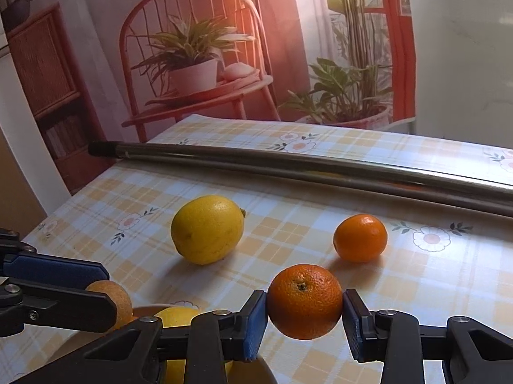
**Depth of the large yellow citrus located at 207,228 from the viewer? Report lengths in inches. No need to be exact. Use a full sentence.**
From the viewpoint of this photo, the large yellow citrus located at 207,228 is 10 in away.

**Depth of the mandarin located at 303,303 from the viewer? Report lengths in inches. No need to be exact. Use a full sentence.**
From the viewpoint of this photo, the mandarin located at 303,303 is 5 in away.

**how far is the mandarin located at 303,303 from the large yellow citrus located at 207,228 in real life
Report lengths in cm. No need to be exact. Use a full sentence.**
A string stretched from the large yellow citrus located at 207,228 to the mandarin located at 303,303 would measure 14 cm.

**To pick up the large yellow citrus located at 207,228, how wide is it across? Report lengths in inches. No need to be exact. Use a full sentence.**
The real width of the large yellow citrus located at 207,228 is roughly 2 in.

